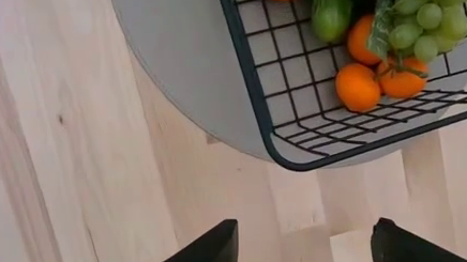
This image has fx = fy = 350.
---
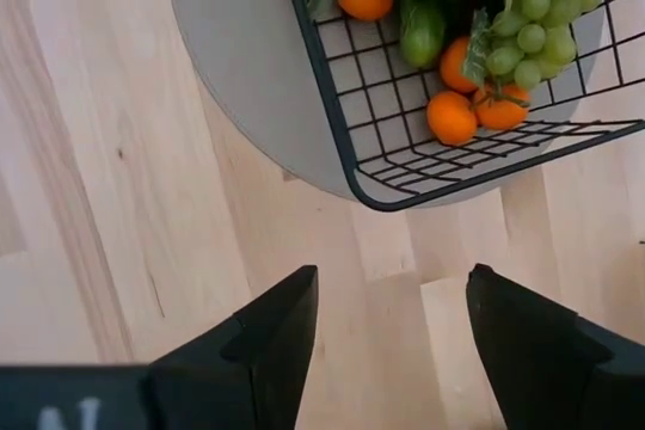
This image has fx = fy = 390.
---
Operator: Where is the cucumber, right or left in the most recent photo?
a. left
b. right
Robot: b.
